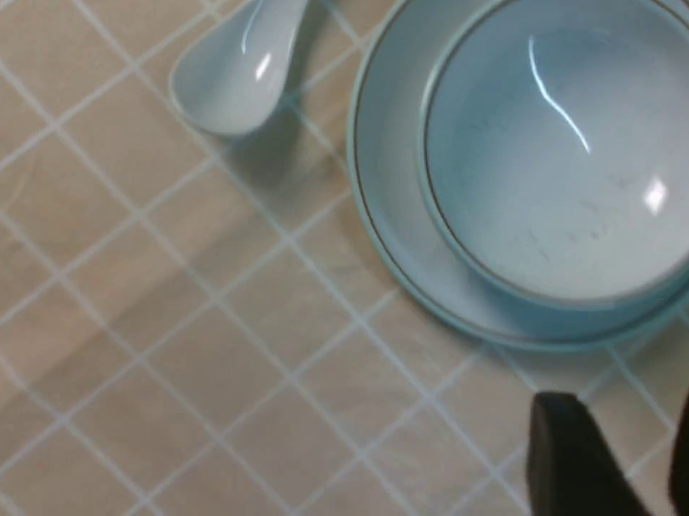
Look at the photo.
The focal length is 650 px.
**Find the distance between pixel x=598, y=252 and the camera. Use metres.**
~0.282m

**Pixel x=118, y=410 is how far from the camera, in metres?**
~0.274m

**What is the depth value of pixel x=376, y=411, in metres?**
~0.284m

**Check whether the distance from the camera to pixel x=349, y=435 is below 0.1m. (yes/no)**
No

